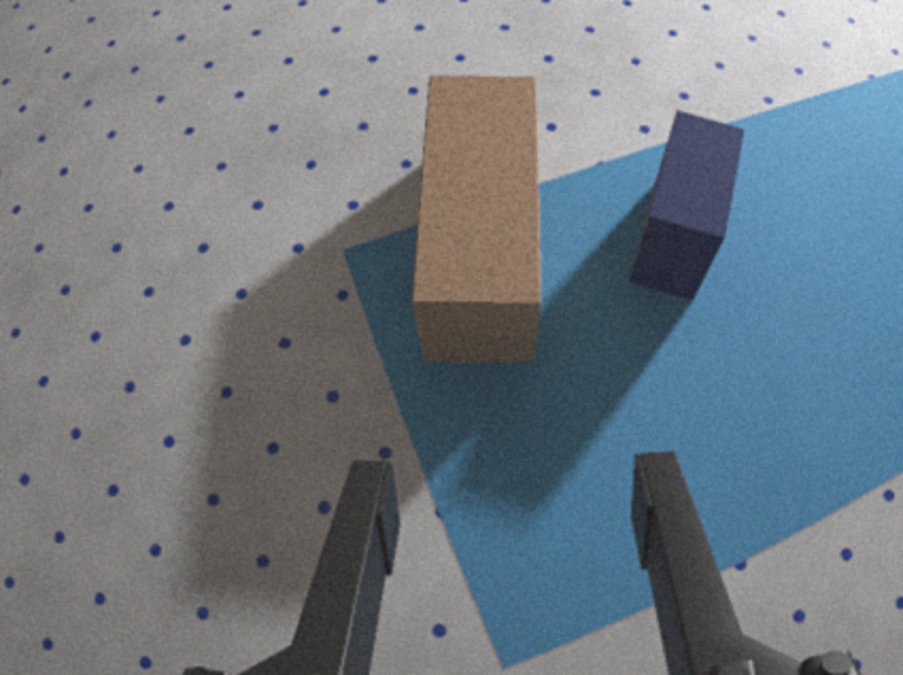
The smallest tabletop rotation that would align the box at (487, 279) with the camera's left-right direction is 88 degrees.
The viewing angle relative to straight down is 23 degrees.
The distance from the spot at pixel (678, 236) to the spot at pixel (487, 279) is 8.8 cm.
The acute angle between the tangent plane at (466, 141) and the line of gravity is 90 degrees.
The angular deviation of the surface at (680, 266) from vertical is 0 degrees.
